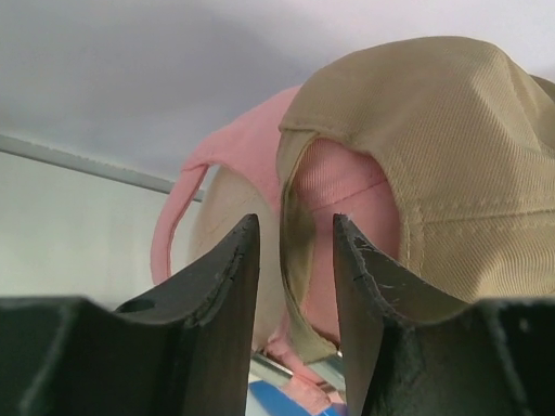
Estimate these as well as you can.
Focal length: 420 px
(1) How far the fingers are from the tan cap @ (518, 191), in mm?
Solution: roughly 74 millimeters
